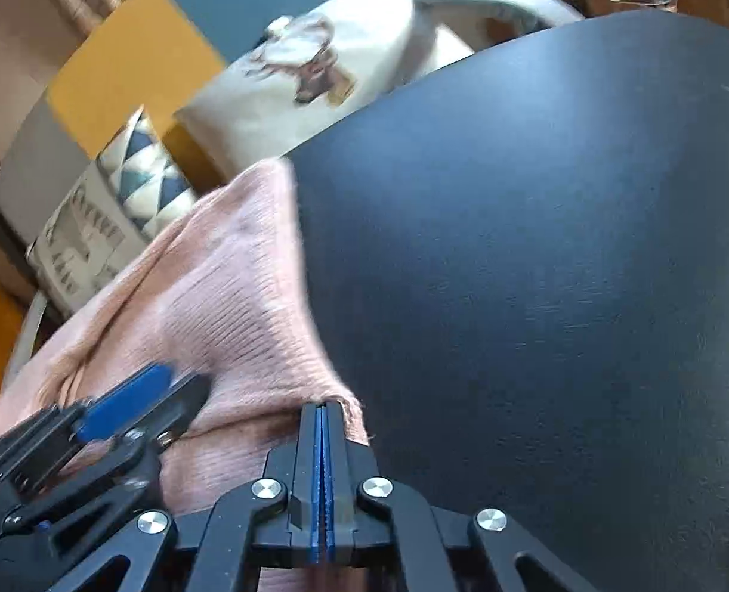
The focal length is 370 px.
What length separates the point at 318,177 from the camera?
0.246 meters

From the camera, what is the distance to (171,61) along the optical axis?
572 mm

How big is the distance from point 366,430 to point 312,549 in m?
0.067

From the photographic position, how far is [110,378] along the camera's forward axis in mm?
184

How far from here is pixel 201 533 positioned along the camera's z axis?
0.202 ft

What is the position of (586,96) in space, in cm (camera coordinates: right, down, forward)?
(14.7, -13.0, 17.9)

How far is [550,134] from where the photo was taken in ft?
0.573

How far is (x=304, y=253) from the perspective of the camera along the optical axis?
0.205m

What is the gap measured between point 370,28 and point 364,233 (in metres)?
0.545

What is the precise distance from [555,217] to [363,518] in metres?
0.142

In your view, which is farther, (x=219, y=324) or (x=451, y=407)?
(x=219, y=324)

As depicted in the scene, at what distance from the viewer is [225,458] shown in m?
0.131

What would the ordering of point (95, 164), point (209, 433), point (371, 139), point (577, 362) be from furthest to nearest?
point (95, 164) > point (371, 139) > point (209, 433) > point (577, 362)

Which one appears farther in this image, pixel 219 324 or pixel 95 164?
pixel 95 164

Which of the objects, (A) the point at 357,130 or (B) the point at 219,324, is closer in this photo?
(B) the point at 219,324

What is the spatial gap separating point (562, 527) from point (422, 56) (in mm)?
661

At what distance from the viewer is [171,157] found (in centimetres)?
65.6

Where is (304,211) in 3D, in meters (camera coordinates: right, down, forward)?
(-0.038, -0.055, 0.230)

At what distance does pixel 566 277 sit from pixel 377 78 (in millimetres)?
544

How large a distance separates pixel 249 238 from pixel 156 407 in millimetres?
98

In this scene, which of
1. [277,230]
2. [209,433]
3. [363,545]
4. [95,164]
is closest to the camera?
[363,545]

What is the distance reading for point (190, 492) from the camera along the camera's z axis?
5.01 inches

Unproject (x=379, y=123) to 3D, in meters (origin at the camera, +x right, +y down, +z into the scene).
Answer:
(0.014, -0.129, 0.254)
